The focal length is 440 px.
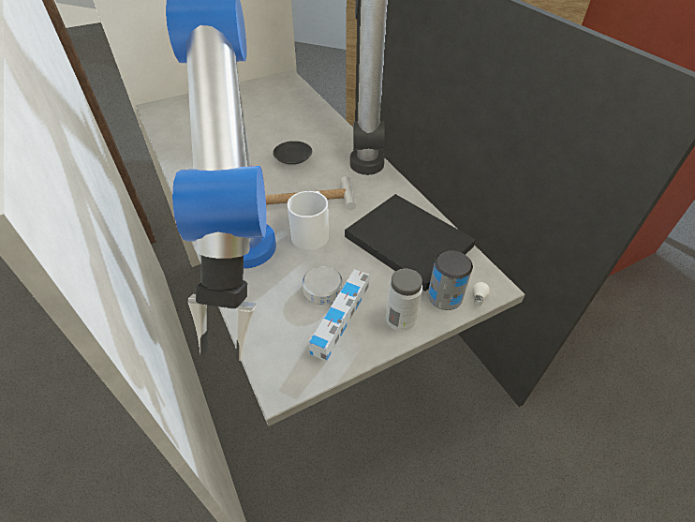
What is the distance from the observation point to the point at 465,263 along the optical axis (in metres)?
0.872

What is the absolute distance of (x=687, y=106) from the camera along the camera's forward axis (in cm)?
81.9

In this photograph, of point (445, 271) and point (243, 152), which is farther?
point (445, 271)

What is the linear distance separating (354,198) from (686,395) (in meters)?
1.526

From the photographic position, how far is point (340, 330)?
86.5cm

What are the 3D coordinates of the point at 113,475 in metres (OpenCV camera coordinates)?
(-0.781, 0.717, 1.482)

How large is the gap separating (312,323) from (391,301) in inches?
6.86

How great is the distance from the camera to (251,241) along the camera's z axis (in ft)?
3.236

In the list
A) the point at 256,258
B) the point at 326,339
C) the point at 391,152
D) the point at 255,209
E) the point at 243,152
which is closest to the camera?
the point at 255,209

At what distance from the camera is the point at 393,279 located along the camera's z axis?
2.687 ft

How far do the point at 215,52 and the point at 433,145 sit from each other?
1.008 meters

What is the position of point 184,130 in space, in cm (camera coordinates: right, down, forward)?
(-52.1, -41.5, 140.5)

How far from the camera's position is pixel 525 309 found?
142.7 cm

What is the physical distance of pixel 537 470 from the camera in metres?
1.505

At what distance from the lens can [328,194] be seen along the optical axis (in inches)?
45.53

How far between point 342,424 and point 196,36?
1328 millimetres

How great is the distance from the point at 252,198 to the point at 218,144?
107 millimetres

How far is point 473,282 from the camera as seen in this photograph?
38.71 inches

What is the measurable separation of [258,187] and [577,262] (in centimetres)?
92.6

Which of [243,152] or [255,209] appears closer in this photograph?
[255,209]

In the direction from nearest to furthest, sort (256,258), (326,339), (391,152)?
(326,339)
(256,258)
(391,152)

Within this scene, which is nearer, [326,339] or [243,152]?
[243,152]

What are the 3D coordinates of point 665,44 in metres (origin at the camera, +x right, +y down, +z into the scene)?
(1.102, -0.750, 1.542)
